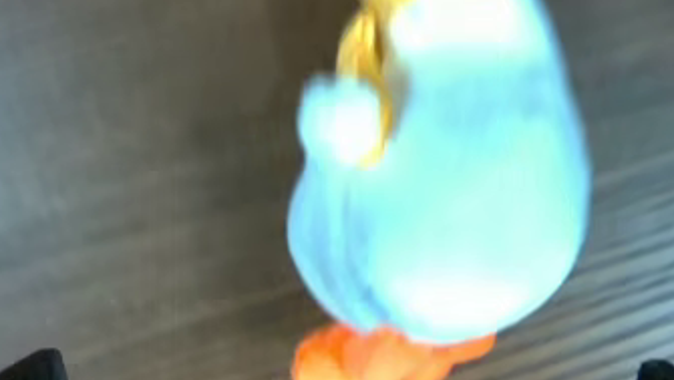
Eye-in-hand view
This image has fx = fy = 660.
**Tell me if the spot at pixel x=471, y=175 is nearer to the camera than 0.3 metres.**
Yes

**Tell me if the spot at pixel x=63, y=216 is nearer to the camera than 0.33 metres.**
Yes

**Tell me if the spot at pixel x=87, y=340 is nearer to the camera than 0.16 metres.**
No

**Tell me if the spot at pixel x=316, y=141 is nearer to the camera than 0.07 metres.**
No

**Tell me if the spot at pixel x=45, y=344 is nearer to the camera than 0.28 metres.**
Yes

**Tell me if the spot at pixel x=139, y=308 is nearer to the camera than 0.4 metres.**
Yes

